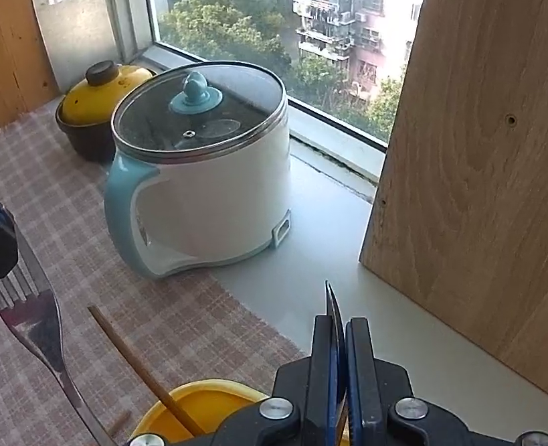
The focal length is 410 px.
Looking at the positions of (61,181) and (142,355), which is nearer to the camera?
(142,355)

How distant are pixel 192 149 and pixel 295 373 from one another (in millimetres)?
250

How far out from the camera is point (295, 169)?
52.9 cm

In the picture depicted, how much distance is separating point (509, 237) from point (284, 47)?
0.41 m

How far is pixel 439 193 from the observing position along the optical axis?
1.015 ft

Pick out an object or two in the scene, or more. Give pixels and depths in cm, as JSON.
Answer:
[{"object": "holder", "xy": [189, 407], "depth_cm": 20.3}]

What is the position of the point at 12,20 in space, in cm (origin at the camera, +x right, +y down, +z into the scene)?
(-50.0, -36.4, 58.2)

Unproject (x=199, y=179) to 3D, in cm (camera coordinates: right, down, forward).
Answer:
(-6.2, -3.5, 33.7)

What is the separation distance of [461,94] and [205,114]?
0.21 meters

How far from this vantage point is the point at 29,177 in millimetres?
560

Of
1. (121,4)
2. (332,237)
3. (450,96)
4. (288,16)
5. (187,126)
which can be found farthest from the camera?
(121,4)

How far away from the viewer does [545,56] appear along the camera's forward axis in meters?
0.20

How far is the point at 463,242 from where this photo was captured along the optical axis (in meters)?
0.31

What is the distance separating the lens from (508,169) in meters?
0.25

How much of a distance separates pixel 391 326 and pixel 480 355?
91 mm

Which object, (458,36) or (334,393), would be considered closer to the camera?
(334,393)

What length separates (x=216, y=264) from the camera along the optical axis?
41.7cm

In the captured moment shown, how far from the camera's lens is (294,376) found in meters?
0.10
